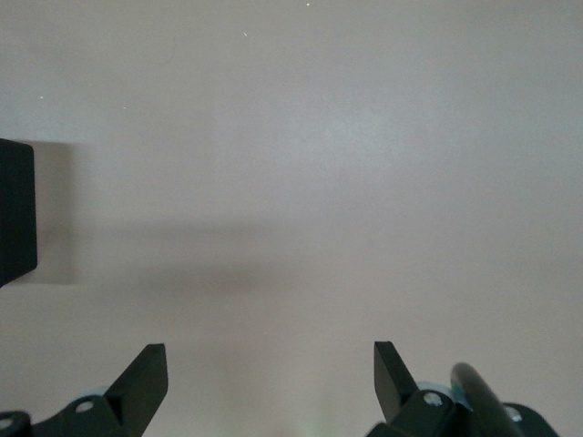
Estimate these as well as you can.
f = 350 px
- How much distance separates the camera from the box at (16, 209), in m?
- 0.560m
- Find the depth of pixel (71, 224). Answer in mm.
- 625mm
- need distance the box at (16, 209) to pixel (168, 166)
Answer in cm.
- 24.4cm
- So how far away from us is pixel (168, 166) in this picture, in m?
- 0.613m
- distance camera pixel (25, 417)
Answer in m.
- 0.104m
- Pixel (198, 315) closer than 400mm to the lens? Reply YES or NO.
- NO
